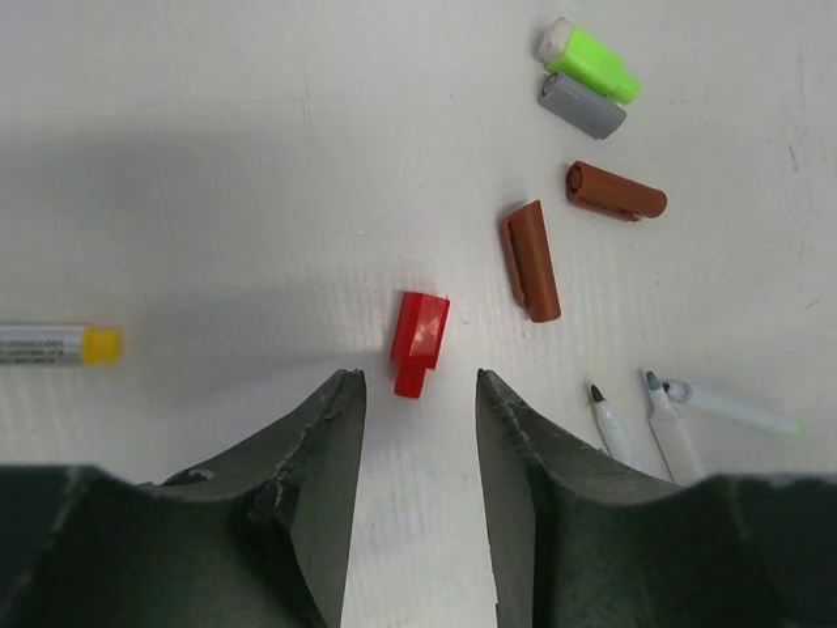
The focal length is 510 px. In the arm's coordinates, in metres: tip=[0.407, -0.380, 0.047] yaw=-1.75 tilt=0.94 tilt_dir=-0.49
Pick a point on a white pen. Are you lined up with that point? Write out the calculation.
White pen: at (608, 424)
Spot straight below the gripper: (402, 376)
Gap right in the picture ~ 0.084 m
Gap up in the picture ~ -0.021 m
Picture right, in the arm's axes = (cos(yaw), sin(yaw)) = (cos(-1.75), sin(-1.75)) = (-0.178, -0.984)
Picture up, in the arm's axes = (-sin(yaw), cos(yaw)) = (0.984, -0.178)
Move = gap right * picture right + gap up * picture up = 0.084 * (-0.178, -0.984) + (-0.021) * (0.984, -0.178) = (-0.036, -0.079) m
Target = tip + move = (0.407, -0.380) + (-0.036, -0.079) = (0.371, -0.459) m
Distance to move = sqrt((-0.036)**2 + (-0.079)**2) = 0.087 m
Lined up (within 0.02 m)? 0.087 >= 0.02, so no
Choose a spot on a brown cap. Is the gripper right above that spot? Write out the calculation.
Brown cap: at (599, 190)
Spot straight below the gripper: (402, 376)
Gap right in the picture ~ 0.074 m
Gap up in the picture ~ 0.065 m
Picture right, in the arm's axes = (cos(yaw), sin(yaw)) = (cos(-1.75), sin(-1.75)) = (-0.178, -0.984)
Picture up, in the arm's axes = (-sin(yaw), cos(yaw)) = (0.984, -0.178)
Move = gap right * picture right + gap up * picture up = 0.074 * (-0.178, -0.984) + 0.065 * (0.984, -0.178) = (0.051, -0.084) m
Target = tip + move = (0.407, -0.380) + (0.051, -0.084) = (0.458, -0.464) m
Distance to move = sqrt(0.051**2 + (-0.084)**2) = 0.098 m
Lined up (within 0.02 m)? 0.098 >= 0.02, so no
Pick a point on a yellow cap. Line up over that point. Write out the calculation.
Yellow cap: at (102, 340)
Spot straight below the gripper: (402, 376)
Gap right in the picture ~ -0.083 m
Gap up in the picture ~ 0.011 m
Picture right, in the arm's axes = (cos(yaw), sin(yaw)) = (cos(-1.75), sin(-1.75)) = (-0.178, -0.984)
Picture up, in the arm's axes = (-sin(yaw), cos(yaw)) = (0.984, -0.178)
Move = gap right * picture right + gap up * picture up = -0.083 * (-0.178, -0.984) + 0.011 * (0.984, -0.178) = (0.026, 0.080) m
Target = tip + move = (0.407, -0.380) + (0.026, 0.080) = (0.433, -0.300) m
Distance to move = sqrt(0.026**2 + 0.080**2) = 0.084 m
Lined up to begin with (within 0.02 m)? 0.084 >= 0.02, so no
